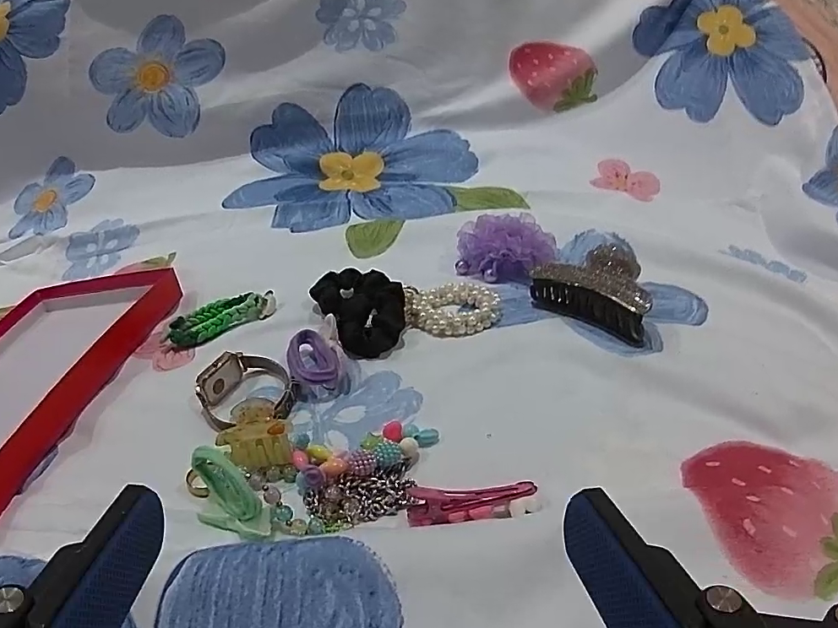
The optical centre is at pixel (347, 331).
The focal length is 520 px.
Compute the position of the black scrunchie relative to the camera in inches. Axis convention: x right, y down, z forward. 0.1, -1.0, 13.6
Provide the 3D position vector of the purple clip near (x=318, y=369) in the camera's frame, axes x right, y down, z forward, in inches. -1.0, 0.6, 12.4
